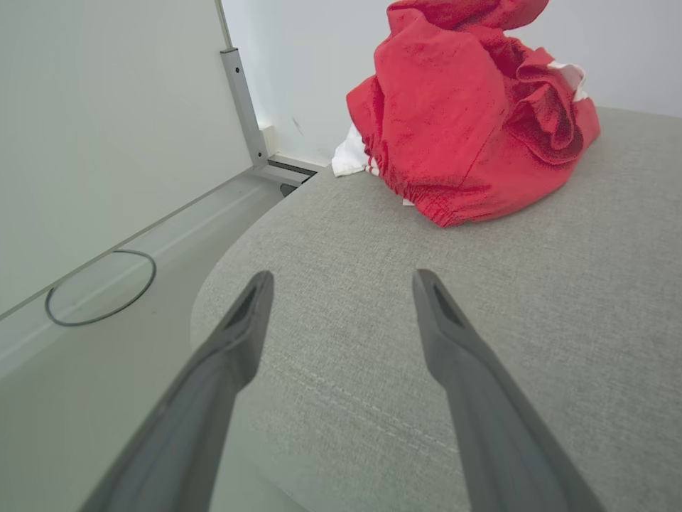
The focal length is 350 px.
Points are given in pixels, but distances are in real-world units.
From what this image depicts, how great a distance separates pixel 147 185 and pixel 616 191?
85.4 cm

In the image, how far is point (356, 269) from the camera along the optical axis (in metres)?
0.259

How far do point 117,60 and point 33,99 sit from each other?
0.169 m

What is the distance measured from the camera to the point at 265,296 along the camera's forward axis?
0.318 ft

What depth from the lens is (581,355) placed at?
184 millimetres

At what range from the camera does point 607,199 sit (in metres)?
0.259

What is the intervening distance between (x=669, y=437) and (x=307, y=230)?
264 mm

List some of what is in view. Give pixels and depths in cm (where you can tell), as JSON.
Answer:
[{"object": "thin ring", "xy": [101, 288]}, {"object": "garment", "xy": [467, 121], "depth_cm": 24.3}]

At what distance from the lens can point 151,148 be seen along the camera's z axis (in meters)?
0.774

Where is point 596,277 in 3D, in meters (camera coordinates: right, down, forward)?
(0.160, 0.014, 0.212)

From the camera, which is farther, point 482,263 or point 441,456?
point 482,263

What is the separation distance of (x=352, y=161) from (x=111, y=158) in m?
0.618

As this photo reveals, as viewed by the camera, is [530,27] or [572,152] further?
[530,27]

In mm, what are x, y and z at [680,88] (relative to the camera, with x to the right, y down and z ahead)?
(533, -264, 524)

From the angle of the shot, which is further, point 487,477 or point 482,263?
point 482,263

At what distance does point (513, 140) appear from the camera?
10.86 inches

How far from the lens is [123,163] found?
73.5cm

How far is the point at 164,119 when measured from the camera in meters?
0.777
